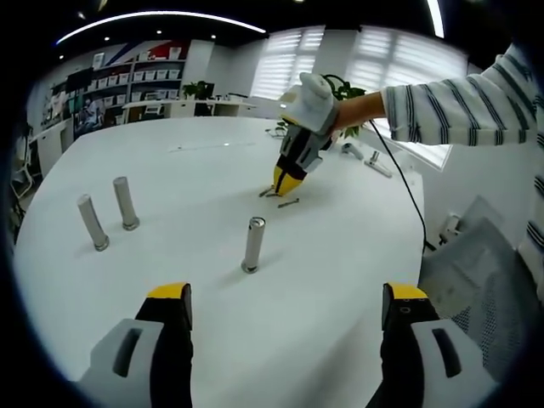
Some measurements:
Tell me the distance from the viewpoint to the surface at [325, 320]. ~5.8 inches.
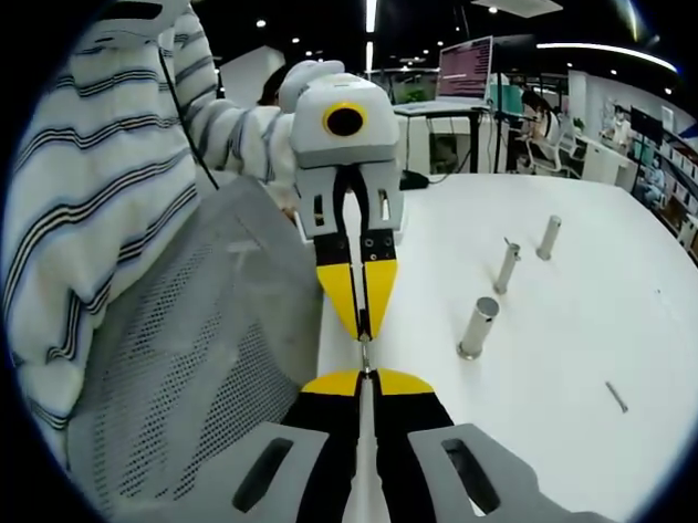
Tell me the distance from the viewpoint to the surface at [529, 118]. ~45.6 inches.
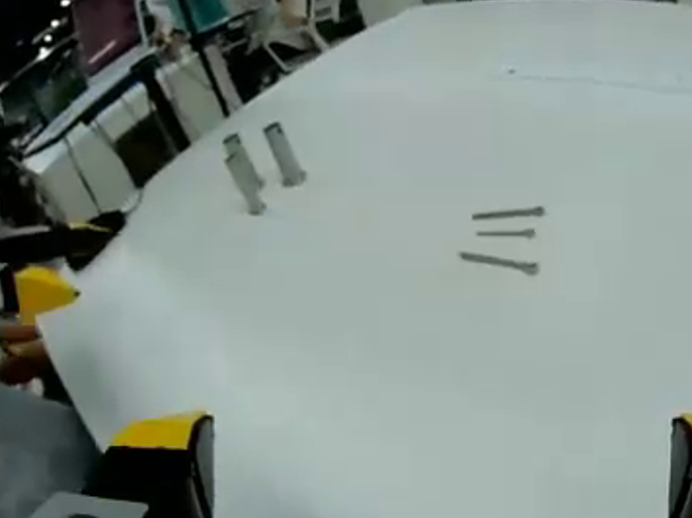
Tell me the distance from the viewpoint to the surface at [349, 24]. ~132.9 inches.
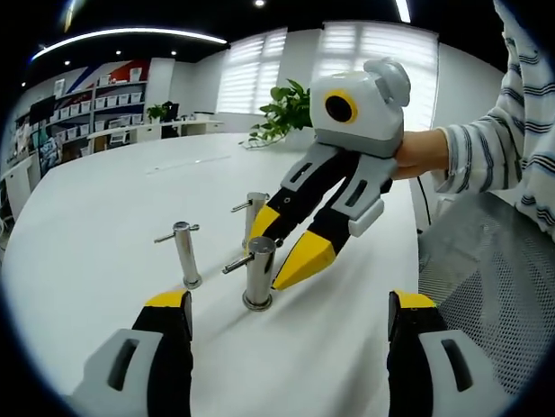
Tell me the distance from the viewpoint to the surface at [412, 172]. ~6.2 inches.
